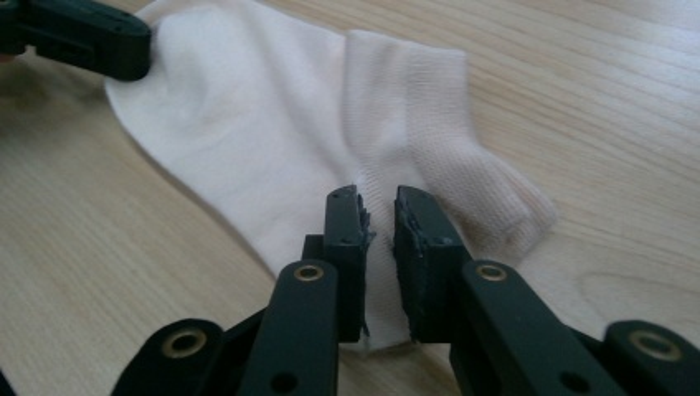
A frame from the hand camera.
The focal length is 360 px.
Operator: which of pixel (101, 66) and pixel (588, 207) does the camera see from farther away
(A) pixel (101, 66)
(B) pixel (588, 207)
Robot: A
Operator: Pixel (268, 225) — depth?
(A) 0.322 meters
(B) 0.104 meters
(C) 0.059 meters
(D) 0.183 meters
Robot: B
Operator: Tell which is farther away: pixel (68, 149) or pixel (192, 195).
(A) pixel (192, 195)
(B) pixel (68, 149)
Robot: B
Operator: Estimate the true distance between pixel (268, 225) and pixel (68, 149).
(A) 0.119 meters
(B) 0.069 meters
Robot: A
